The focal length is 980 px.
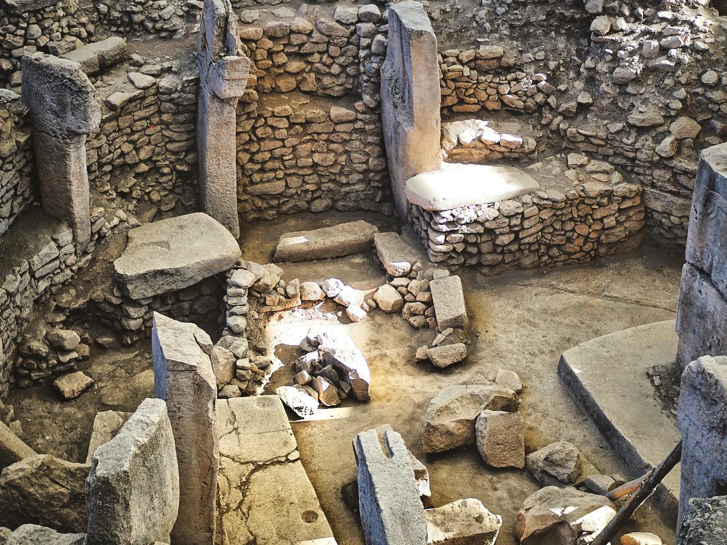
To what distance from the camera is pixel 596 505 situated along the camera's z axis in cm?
641

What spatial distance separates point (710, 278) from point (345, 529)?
314cm

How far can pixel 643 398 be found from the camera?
7537 mm

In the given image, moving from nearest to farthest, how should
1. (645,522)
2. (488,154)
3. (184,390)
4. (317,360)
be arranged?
(184,390), (645,522), (317,360), (488,154)

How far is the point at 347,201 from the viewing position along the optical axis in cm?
1043

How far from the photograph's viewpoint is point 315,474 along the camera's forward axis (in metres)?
7.18

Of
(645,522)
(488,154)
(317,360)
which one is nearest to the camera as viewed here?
(645,522)

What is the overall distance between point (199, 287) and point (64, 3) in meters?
3.08

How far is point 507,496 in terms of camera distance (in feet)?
23.0

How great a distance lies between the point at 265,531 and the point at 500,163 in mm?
4796

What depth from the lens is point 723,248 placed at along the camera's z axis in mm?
6754

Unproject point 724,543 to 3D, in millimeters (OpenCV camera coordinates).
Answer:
(1612, 1211, 4366)

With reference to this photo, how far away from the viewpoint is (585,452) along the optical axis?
738 centimetres

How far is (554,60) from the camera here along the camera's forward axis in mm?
9878

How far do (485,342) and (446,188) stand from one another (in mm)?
1534

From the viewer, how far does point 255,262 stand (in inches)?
375

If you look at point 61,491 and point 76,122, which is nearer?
point 61,491

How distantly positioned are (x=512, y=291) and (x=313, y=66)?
307 centimetres

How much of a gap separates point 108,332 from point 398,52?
3756 millimetres

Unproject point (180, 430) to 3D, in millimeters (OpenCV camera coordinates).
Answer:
(-1068, 920, 5709)

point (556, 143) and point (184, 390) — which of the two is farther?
point (556, 143)

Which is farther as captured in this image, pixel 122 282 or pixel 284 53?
pixel 284 53

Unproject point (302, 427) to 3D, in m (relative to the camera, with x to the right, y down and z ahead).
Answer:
(-0.48, 1.21, 7.66)
